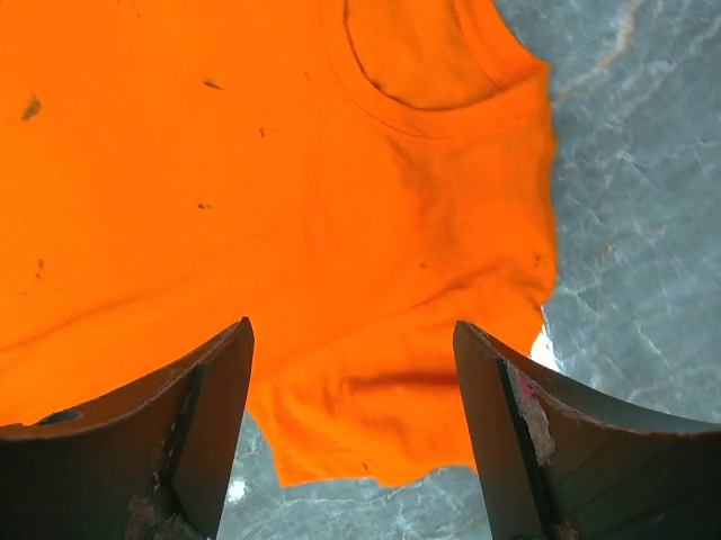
What's the forward offset of the orange t-shirt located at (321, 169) from the fingertips along the tool axis?
Answer:
~14.8 centimetres
Q: lateral offset of the orange t-shirt from the end effector's fingertips.
Answer:
left 2.0 centimetres
